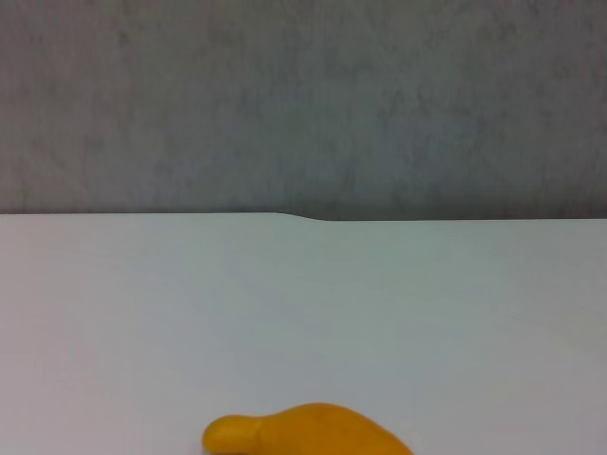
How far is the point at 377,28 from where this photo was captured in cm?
48.9

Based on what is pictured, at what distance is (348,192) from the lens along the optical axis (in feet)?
1.786

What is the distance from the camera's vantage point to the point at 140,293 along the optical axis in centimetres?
39.2

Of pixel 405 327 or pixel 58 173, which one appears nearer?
pixel 405 327

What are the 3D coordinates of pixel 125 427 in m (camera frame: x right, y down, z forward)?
(-0.079, 0.091, 0.270)

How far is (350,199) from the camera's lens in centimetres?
54.7

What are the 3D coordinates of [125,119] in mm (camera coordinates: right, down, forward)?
(-145, -93, 491)

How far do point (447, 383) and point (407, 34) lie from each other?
310 mm

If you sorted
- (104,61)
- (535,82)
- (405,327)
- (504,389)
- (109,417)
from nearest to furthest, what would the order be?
(109,417)
(504,389)
(405,327)
(104,61)
(535,82)

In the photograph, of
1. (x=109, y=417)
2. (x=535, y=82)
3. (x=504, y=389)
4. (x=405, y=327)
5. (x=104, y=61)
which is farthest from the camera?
(x=535, y=82)

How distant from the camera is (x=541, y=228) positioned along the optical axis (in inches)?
21.11

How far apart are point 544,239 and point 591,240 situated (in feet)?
0.137

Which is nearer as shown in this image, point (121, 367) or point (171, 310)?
point (121, 367)

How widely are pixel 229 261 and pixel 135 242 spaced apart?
3.30 inches

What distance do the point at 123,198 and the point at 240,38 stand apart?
17.3 centimetres

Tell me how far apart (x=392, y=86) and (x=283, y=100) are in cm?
9.7

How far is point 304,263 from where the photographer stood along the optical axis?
44.3 cm

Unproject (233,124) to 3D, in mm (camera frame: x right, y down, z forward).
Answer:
(-55, -92, 503)

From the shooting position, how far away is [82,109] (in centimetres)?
48.4

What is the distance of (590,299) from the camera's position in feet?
1.341

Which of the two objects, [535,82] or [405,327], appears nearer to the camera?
[405,327]

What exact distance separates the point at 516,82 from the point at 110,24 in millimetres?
354

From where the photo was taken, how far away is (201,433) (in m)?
0.267
